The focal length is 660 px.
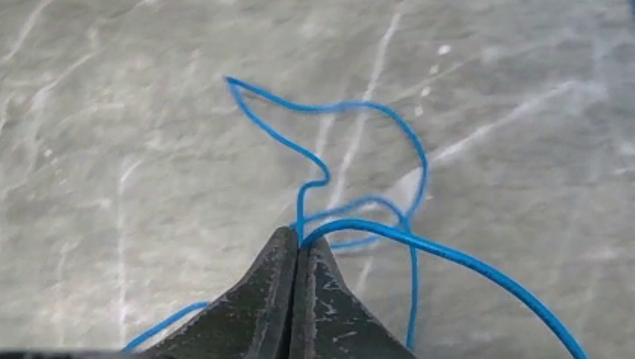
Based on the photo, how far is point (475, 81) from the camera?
266 millimetres

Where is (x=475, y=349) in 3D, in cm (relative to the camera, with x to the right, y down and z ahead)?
(5.8, 6.2, 24.0)

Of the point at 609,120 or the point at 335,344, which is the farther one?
the point at 609,120

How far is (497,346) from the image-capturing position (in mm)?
241

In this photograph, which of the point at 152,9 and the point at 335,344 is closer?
the point at 335,344

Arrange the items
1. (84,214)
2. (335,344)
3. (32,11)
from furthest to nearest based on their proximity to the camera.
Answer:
(32,11) → (84,214) → (335,344)

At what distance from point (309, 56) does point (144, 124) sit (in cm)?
7.2

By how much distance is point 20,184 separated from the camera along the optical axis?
0.253m

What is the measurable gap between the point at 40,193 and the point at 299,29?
121 mm

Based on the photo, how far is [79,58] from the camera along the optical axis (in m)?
0.266

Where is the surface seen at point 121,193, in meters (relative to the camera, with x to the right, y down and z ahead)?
(-0.075, 0.005, 0.253)

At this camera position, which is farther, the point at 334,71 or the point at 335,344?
the point at 334,71

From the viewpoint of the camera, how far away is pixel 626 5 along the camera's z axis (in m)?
0.275

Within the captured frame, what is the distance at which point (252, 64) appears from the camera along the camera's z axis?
266 mm

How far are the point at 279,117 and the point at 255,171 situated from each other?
0.96 inches

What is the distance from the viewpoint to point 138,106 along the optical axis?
0.857 ft

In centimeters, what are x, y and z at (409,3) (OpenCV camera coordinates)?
(3.9, -7.4, 27.4)

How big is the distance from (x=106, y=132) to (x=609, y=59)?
0.208 metres

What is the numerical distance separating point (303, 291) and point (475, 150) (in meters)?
0.169

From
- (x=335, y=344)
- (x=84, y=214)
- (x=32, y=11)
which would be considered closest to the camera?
(x=335, y=344)

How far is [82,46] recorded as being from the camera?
26.7 centimetres

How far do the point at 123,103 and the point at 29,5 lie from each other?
6.0cm

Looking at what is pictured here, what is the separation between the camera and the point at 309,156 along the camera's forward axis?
0.844ft
